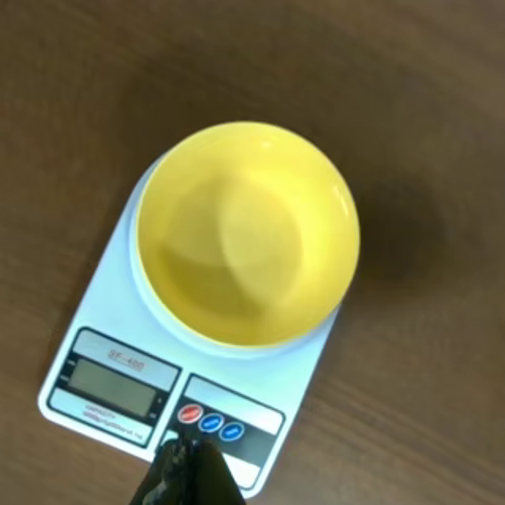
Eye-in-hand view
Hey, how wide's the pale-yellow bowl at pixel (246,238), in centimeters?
Probably around 12.0 cm.
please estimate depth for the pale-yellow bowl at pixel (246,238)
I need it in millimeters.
It's 312 mm away.
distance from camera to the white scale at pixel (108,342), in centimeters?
31.6 cm.
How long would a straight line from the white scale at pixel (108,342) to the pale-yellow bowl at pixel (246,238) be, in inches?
Roughly 4.2 in.
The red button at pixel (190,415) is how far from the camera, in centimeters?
Looks like 32.3 cm.
